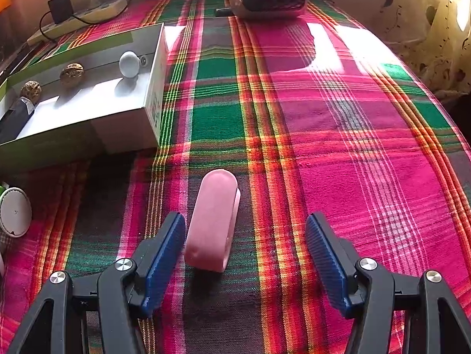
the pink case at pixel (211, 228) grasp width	0.019 metres.
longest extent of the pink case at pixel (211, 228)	0.048 metres.
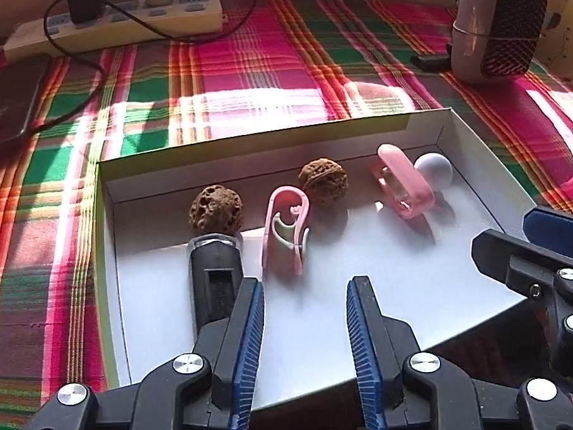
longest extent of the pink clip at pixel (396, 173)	0.046 metres.
